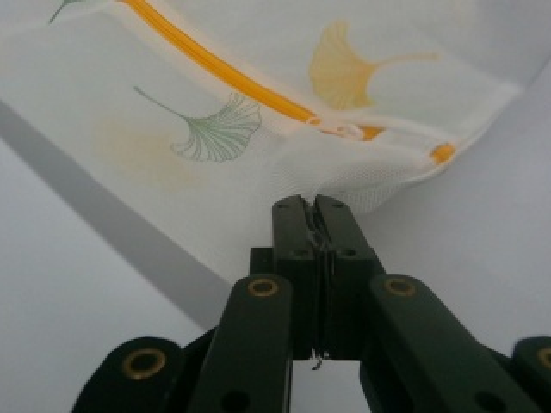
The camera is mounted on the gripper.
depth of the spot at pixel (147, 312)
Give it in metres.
0.165 m.
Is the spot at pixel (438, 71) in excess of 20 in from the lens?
No.
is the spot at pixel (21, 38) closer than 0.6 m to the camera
Yes.
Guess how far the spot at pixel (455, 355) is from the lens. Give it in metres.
Depth: 0.054 m.
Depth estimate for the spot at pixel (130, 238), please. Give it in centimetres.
Roughly 18.0 cm.
